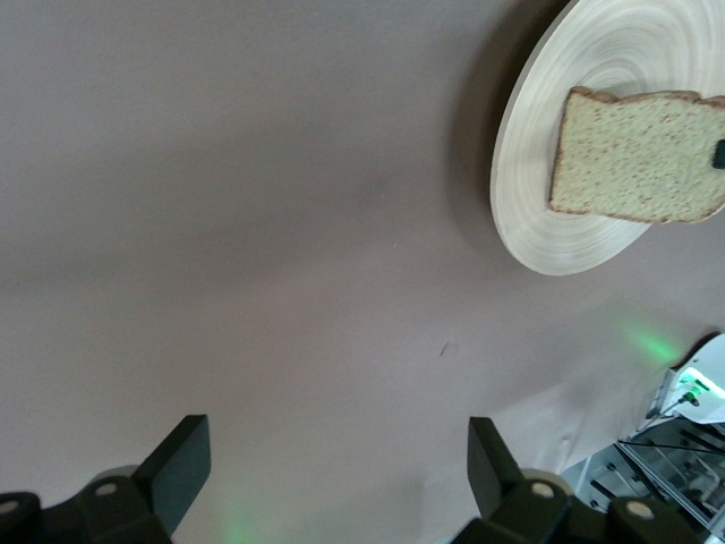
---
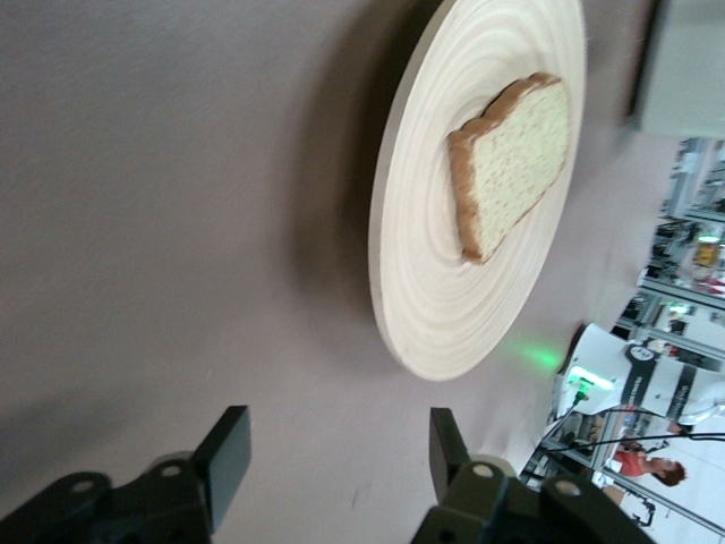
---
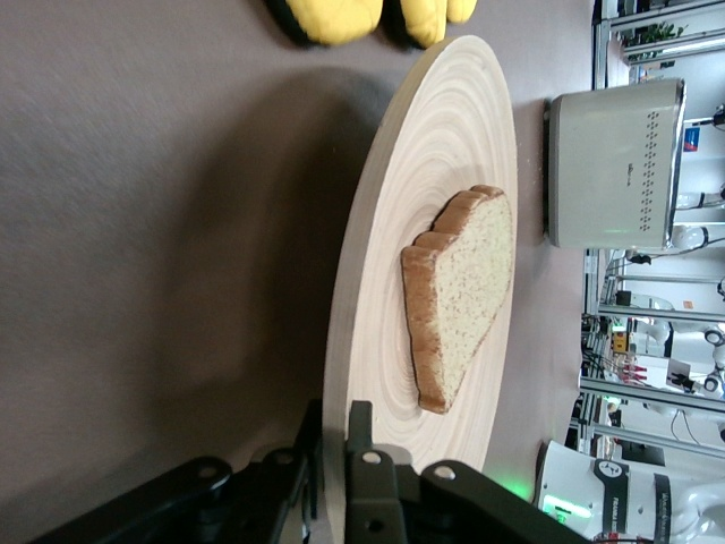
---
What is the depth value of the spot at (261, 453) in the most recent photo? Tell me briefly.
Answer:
I'd estimate 15.3 cm.
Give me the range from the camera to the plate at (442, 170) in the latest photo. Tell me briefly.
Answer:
Roughly 25.0 cm from the viewpoint.
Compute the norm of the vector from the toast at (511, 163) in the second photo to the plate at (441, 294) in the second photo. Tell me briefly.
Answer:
Best guess: 11.5 cm.
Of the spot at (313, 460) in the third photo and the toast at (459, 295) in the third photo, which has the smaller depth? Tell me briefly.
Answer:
The spot at (313, 460) in the third photo.
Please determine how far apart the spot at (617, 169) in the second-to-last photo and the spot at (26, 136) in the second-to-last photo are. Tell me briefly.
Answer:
I get 83.3 cm.
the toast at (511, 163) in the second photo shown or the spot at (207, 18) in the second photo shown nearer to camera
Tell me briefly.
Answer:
It's the spot at (207, 18) in the second photo shown.
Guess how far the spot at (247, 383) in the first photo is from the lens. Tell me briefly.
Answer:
42.8 cm, roughly.
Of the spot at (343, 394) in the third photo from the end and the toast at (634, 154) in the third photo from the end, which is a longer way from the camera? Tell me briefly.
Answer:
The spot at (343, 394) in the third photo from the end is further away.
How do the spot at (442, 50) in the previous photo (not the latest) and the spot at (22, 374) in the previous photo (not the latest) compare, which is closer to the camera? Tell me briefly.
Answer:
It looks like the spot at (22, 374) in the previous photo (not the latest) is nearer.
